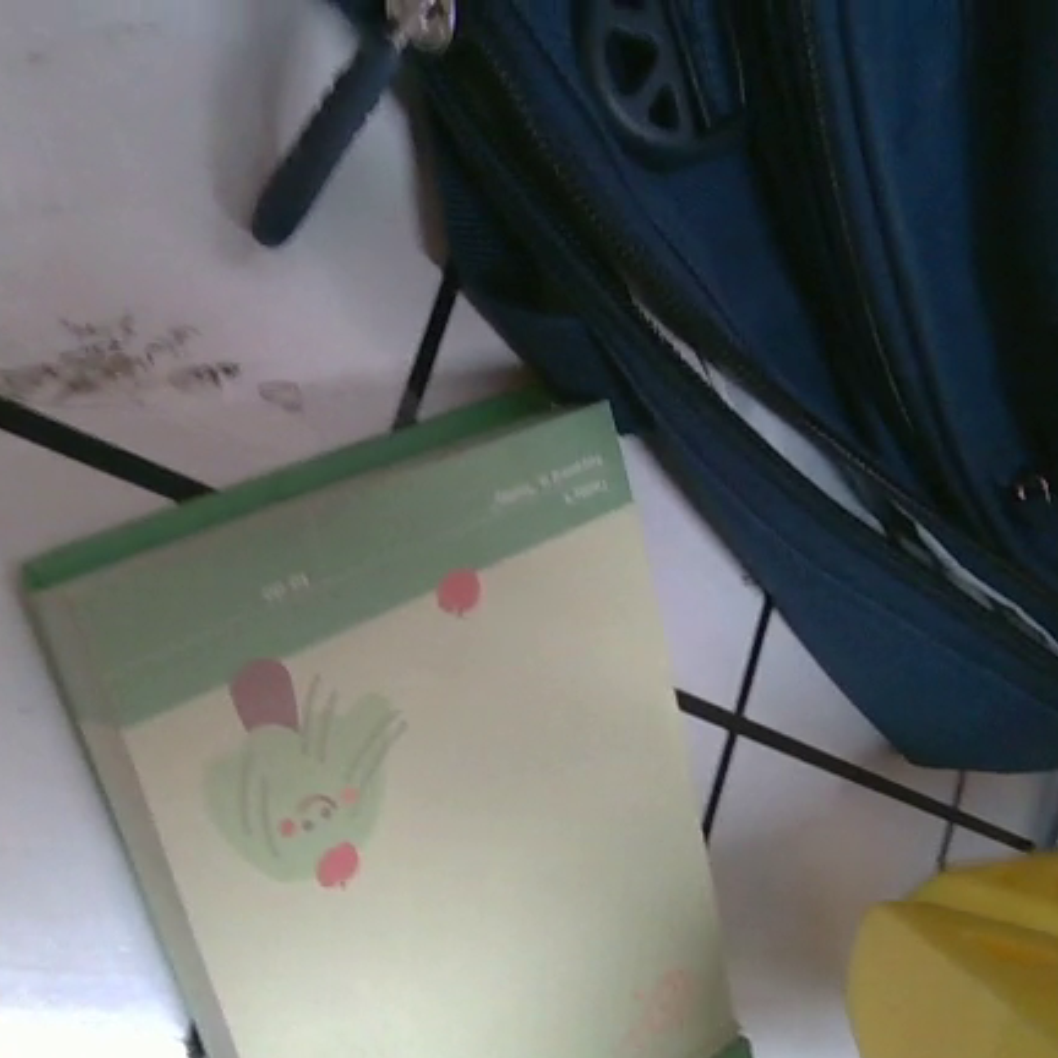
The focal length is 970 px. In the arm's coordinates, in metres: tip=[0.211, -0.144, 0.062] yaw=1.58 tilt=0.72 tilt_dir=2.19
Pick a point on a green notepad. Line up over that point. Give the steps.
Green notepad: at (410, 833)
Where the gripper would land: (244, 841)
Error right in the picture ≈ 0.025 m
Error up in the picture ≈ -0.003 m
Picture right, in the arm's axes = (cos(yaw), sin(yaw)) = (cos(1.58), sin(1.58)) = (-0.009, 1.000)
Picture up, in the arm's axes = (-sin(yaw), cos(yaw)) = (-1.000, -0.009)
Move = error right × picture right + error up × picture up = 0.025 × (-0.009, 1.000) + (-0.003) × (-1.000, -0.009) = (0.003, 0.025) m
Target = tip + move = (0.211, -0.144) + (0.003, 0.025) = (0.214, -0.119) m
Length of the move = √(0.003² + 0.025²) = 0.025 m
Lined up before the move (within 0.02 m)? 0.025 ≥ 0.02, so no
